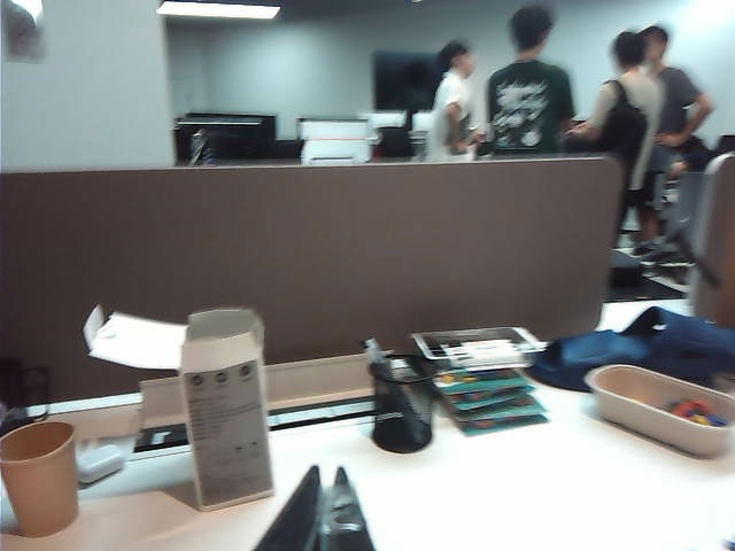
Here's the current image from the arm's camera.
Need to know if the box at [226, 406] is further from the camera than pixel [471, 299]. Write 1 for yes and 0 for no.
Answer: 0
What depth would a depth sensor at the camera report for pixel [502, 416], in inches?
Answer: 28.2
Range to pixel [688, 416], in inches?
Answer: 27.0
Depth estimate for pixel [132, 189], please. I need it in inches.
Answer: 27.8
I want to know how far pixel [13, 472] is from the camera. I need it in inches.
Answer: 19.6
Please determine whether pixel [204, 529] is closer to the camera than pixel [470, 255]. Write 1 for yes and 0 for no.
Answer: 1
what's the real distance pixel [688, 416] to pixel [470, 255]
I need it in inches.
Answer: 14.8
